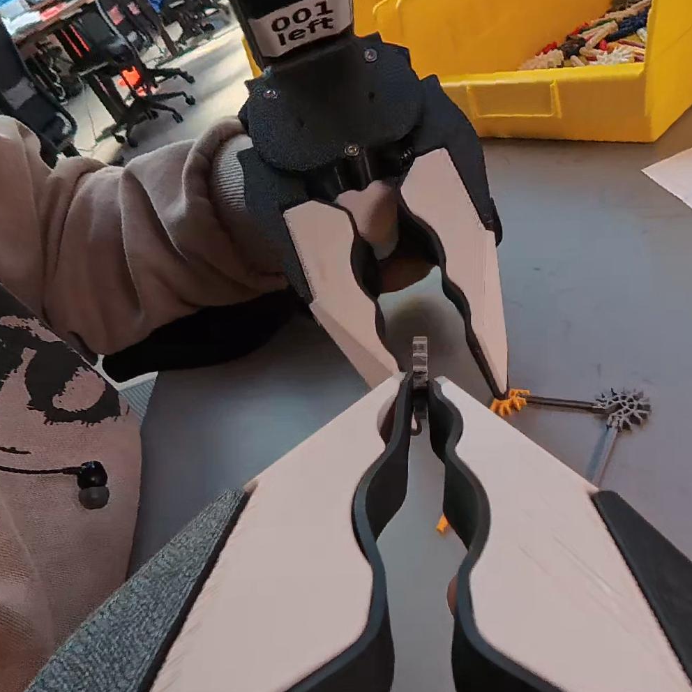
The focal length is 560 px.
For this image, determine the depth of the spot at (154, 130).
about 479.7 cm
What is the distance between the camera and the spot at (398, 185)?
about 24.0 cm
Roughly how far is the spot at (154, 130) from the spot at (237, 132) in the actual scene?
about 484.6 cm
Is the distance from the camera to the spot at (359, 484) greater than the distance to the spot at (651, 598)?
yes
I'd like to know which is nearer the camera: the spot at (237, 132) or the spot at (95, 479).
the spot at (95, 479)
